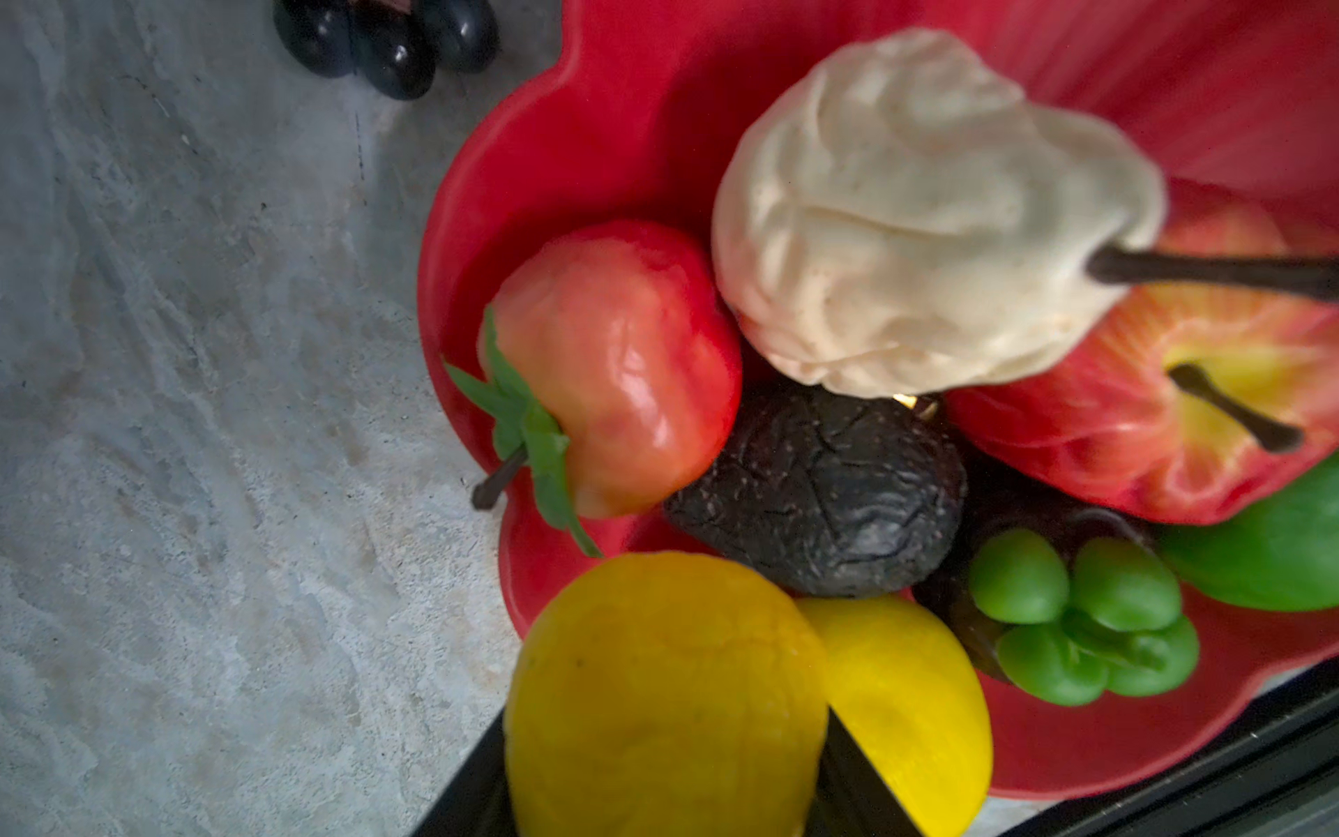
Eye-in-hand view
A grasp on the small shiny red fruit at column 615, row 364 requires a jaw opening of about 6 cm.
Looking through the camera, the small shiny red fruit at column 615, row 364 is about 9 cm away.
The held lemon at column 664, row 695 lies at roughly 6 cm from the camera.
The Euclidean distance from the small shiny red fruit at column 615, row 364 to the held lemon at column 664, row 695 measures 5 cm.
